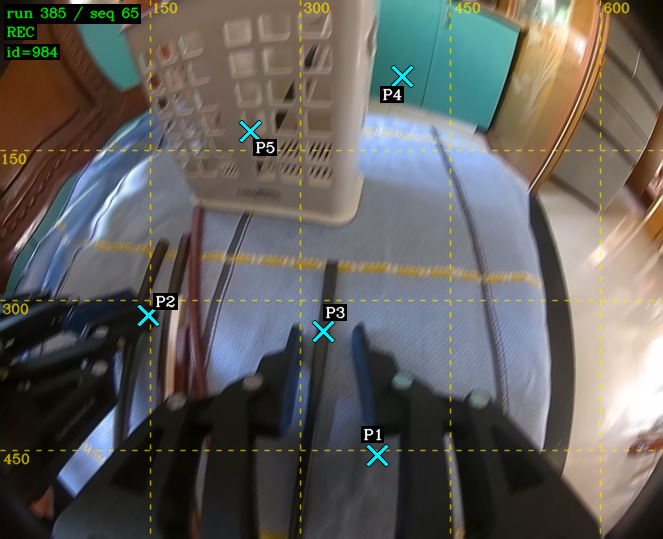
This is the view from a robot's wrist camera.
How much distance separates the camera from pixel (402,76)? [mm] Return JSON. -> {"value_mm": 1053}
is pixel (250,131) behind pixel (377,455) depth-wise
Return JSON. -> {"value": true}
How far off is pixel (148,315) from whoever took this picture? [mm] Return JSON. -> {"value_mm": 121}
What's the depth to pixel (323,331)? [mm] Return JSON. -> {"value_mm": 130}
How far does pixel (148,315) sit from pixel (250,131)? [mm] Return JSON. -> {"value_mm": 121}
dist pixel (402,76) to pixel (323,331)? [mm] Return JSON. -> {"value_mm": 1481}
